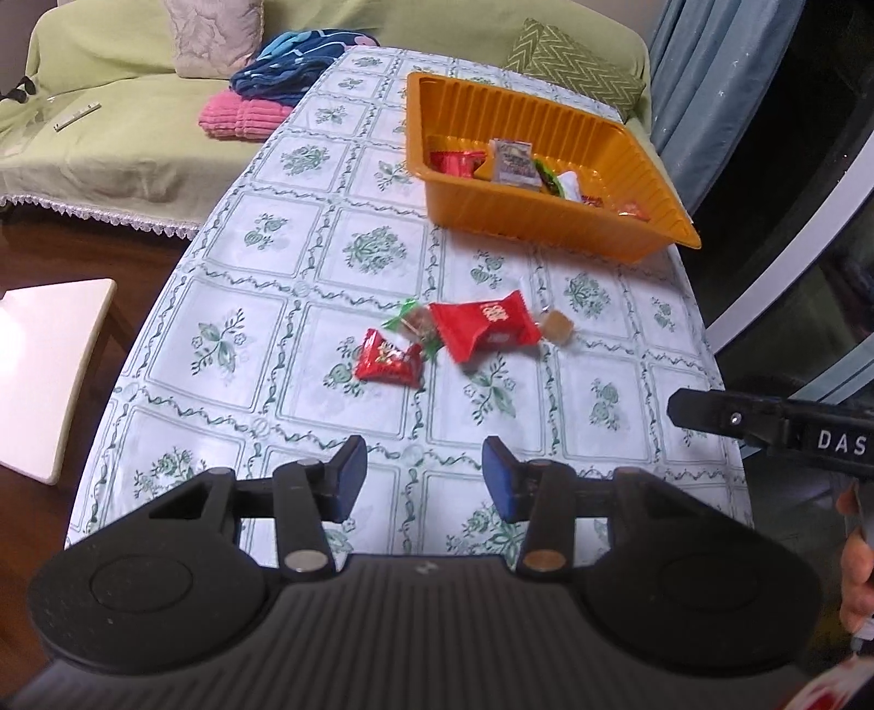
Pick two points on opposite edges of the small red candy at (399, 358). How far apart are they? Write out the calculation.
Physical span ≈ 3.7 cm
Edges: (360, 353), (421, 362)
Span in pixels = √((421 - 360)² + (362 - 353)²) = 62 px
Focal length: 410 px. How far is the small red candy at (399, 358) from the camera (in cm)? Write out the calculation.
Distance = focal length × physical span / span in pixels = 410 × 3.7 / 62 = 24.5 cm
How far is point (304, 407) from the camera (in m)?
0.228
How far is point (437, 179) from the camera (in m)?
0.258
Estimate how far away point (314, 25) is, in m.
1.010
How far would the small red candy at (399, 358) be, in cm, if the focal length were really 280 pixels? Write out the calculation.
Distance = focal length × physical span / span in pixels = 280 × 3.7 / 62 = 16.7 cm
